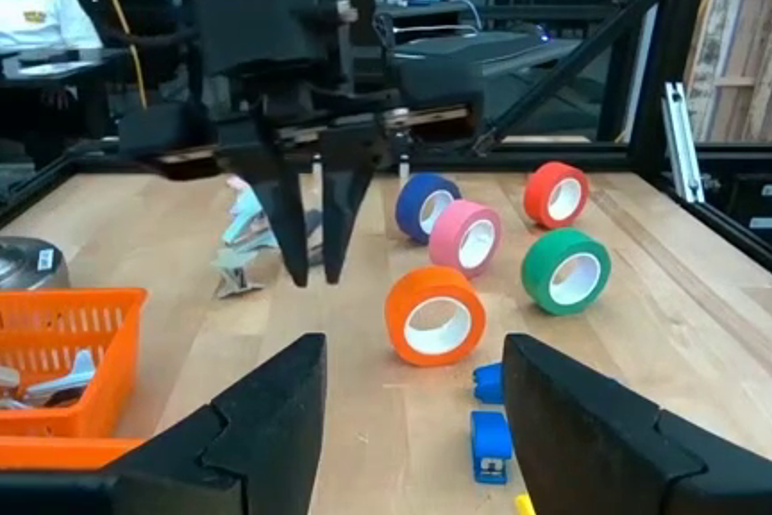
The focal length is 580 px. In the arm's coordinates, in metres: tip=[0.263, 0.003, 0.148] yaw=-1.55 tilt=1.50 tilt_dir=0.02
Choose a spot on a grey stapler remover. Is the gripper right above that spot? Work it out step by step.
Grey stapler remover: pixel (247, 244)
Going straight down, the gripper lands: below the image
Offset right in the image: about -0.109 m
Offset up in the image: about 0.396 m
Image right, in the arm's axes = (cos(yaw), sin(yaw)) = (cos(-1.55), sin(-1.55)) = (0.021, -1.000)
Image up, in the arm's axes = (-sin(yaw), cos(yaw)) = (1.000, 0.021)
Move = offset right * image right + offset up * image up = -0.109 * (0.021, -1.000) + 0.396 * (1.000, 0.021) = (0.394, 0.117) m
New position = tip + move = (0.263, 0.003) + (0.394, 0.117) = (0.657, 0.120) m
Length of the move = sqrt(0.394^2 + 0.117^2) = 0.411 m
Lined up (within 0.02 m)? 0.411 >= 0.02, so no
